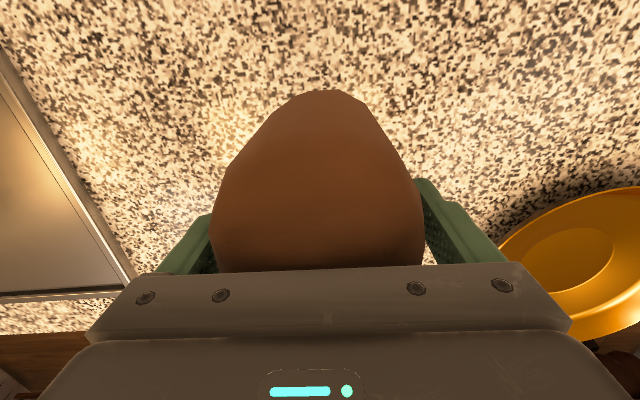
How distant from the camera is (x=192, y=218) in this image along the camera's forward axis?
1.455 feet

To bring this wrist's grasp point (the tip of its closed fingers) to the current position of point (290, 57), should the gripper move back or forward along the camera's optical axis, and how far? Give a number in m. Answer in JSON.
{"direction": "forward", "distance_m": 0.161}

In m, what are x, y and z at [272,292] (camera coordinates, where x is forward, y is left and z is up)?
(0.071, 0.012, -0.024)

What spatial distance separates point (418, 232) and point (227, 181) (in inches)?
2.76

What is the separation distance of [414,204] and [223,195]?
2.63 inches

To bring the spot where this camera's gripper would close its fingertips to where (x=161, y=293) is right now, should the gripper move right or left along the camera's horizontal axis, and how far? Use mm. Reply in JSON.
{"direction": "left", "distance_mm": 47}

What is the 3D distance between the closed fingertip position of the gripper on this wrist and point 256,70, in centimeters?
24.5

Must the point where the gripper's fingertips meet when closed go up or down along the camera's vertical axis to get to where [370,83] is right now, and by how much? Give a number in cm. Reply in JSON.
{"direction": "up", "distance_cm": 14.4}

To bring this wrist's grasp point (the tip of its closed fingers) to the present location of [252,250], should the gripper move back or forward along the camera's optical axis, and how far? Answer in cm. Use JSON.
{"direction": "back", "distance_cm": 7.9}

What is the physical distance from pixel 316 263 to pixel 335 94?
11.9 centimetres

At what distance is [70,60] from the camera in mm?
330

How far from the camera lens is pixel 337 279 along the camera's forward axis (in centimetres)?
7.3

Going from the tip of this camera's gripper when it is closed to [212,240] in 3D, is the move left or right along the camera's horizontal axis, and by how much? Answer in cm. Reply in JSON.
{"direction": "left", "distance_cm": 4.2}

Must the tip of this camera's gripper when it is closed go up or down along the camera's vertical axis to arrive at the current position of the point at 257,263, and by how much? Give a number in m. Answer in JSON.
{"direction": "down", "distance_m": 0.021}

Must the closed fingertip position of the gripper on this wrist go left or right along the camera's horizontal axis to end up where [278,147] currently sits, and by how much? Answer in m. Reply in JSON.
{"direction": "left", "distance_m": 0.018}

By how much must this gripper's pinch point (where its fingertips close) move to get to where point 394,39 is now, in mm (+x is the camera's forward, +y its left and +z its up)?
(151, -83, 185)

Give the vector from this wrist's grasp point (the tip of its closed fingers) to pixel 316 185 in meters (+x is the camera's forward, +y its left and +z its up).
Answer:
(-0.082, 0.005, 0.003)

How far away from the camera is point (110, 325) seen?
0.216ft

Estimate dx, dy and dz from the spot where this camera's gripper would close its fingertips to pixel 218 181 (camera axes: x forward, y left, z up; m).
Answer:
(0.245, 0.157, 0.027)

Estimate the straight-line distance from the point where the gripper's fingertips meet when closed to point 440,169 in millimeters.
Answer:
290
